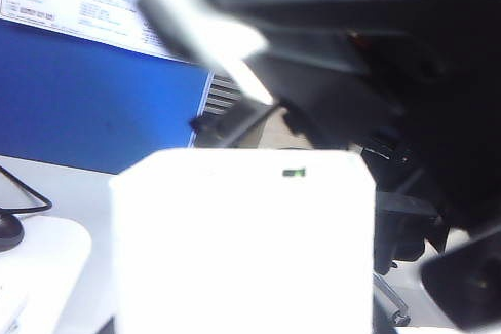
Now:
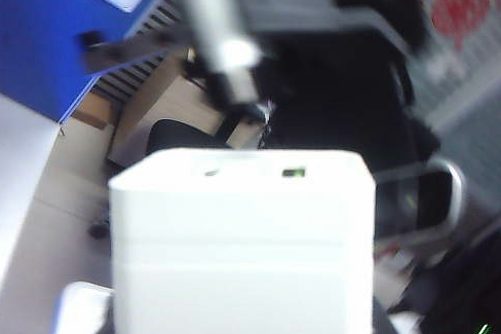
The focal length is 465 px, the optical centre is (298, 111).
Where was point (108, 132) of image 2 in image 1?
hidden
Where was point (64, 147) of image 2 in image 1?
hidden
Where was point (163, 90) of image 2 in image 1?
[264, 123]
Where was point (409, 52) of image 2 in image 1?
moved
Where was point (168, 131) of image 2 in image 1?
hidden
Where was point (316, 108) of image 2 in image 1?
moved
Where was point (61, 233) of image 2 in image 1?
hidden
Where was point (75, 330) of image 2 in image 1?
out of view
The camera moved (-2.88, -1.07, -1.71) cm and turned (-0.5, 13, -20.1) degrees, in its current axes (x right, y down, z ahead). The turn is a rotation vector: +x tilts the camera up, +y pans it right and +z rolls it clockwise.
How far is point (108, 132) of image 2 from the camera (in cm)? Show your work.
Match in image 1: hidden, so can't triangulate
Depth ~ 219.1 cm
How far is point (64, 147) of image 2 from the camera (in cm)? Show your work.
Match in image 1: hidden, so can't triangulate
Depth ~ 197.4 cm
